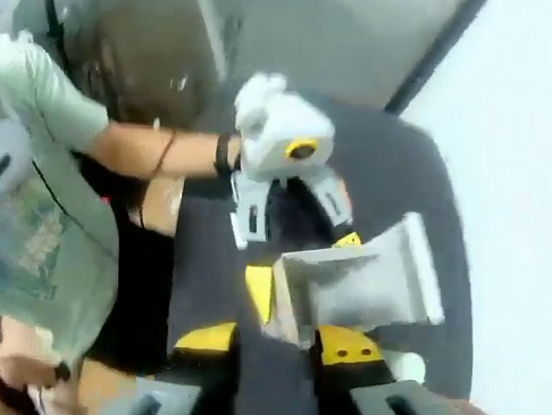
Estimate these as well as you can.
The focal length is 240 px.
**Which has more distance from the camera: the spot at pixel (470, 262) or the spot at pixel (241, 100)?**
the spot at pixel (470, 262)

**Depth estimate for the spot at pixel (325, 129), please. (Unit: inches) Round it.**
around 7 in

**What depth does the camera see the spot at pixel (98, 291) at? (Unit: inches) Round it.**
around 13 in

